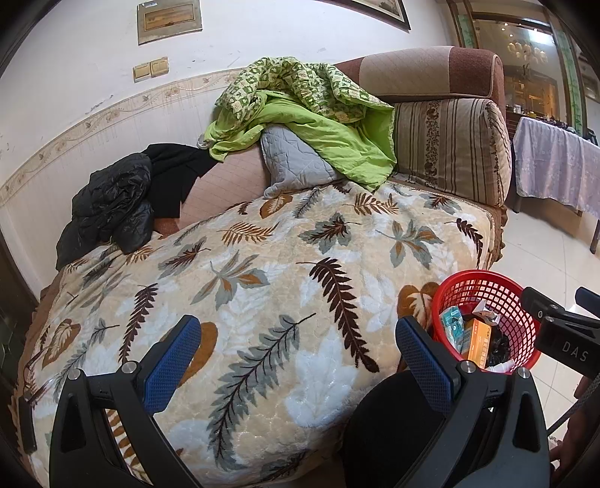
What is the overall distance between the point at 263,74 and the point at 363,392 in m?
1.083

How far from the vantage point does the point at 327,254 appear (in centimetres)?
44.7

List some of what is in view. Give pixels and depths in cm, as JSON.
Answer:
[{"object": "grey cushion", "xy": [293, 164], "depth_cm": 75.7}, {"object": "black jacket", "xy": [109, 206], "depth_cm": 58.1}, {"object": "striped bolster", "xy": [450, 151], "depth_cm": 57.0}, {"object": "leaf-patterned blanket", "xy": [261, 286], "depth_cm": 40.1}, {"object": "green quilt", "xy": [300, 112], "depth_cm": 76.7}]

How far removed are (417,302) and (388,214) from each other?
0.282 meters

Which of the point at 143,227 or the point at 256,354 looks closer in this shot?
the point at 256,354

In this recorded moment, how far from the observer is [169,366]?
7.5cm

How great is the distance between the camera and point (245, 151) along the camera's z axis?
33.04 inches

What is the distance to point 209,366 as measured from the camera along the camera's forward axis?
0.861 ft

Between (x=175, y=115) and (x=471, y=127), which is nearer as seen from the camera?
(x=471, y=127)

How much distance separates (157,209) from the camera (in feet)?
2.263

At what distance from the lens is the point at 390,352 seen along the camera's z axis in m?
0.269

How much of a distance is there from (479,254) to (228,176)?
2.729ft

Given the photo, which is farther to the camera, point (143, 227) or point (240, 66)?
point (240, 66)

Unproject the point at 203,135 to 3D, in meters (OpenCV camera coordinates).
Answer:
(-0.388, -0.464, 0.794)

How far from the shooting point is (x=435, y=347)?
0.259 feet

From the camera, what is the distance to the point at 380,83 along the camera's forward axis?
2.347 feet

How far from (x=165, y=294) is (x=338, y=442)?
0.411 meters

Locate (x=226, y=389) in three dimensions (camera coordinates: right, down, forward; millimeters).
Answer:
(-88, 169, 234)
